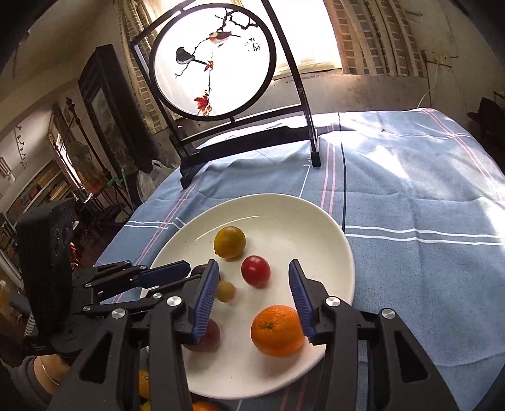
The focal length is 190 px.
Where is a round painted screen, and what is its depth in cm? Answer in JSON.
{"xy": [211, 60], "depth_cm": 31.8}
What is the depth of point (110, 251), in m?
0.377
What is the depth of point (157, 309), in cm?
6.8
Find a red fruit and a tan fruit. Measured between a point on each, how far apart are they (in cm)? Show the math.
Red fruit: at (256, 271), depth ≈ 19.1 cm
Tan fruit: at (226, 291), depth ≈ 19.2 cm
Gap in the image plane ≈ 3.9 cm
Depth gap = 19.2 − 19.1 = 0.1 cm
Straight-line distance = √(gap in the image plane² + depth gap²) = √(3.9² + 0.1²) = 3.9 cm
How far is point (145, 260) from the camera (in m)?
0.318
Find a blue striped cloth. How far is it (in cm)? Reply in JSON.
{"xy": [410, 221], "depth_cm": 18.7}
